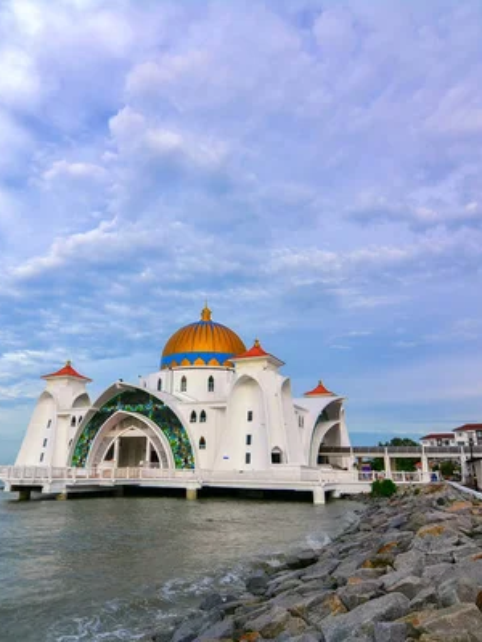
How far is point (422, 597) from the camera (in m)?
4.89
